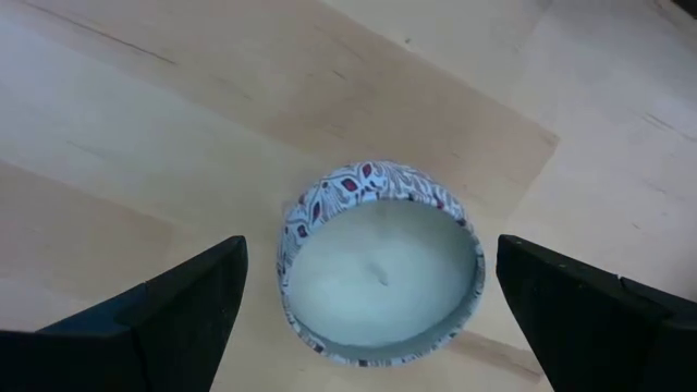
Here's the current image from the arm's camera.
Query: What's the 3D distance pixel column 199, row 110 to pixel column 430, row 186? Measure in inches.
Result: Just about 3.0in.
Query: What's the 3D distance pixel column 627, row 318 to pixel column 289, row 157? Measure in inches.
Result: Just about 3.9in.
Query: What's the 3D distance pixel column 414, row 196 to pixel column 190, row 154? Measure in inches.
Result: Just about 3.0in.
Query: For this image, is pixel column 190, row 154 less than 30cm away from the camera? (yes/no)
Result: yes
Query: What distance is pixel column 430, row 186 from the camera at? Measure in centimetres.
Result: 10.3cm from the camera.
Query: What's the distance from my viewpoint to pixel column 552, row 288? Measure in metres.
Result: Roughly 0.082m from the viewpoint.
